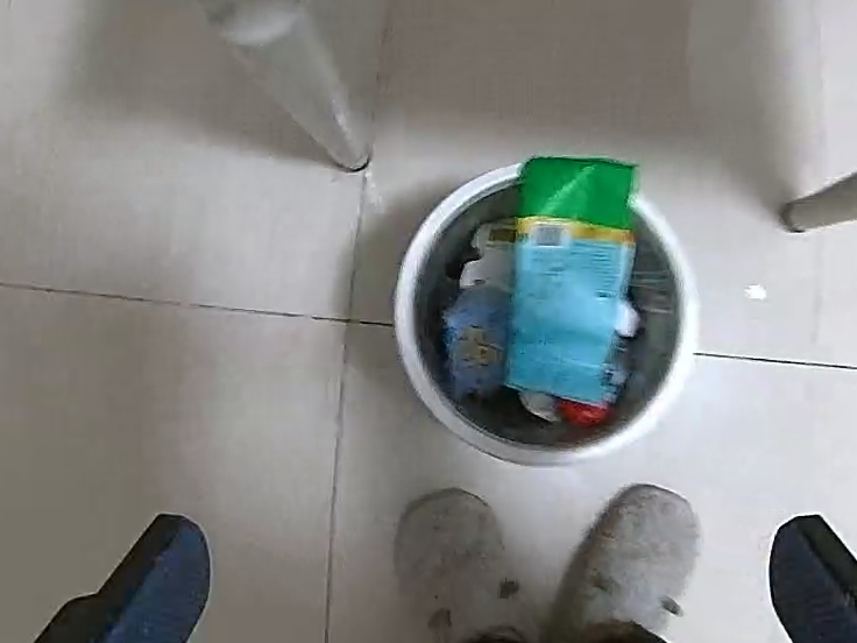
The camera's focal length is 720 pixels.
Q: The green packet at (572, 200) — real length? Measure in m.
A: 0.201
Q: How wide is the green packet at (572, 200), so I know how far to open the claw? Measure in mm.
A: 95
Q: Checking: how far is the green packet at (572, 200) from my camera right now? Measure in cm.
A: 56.5
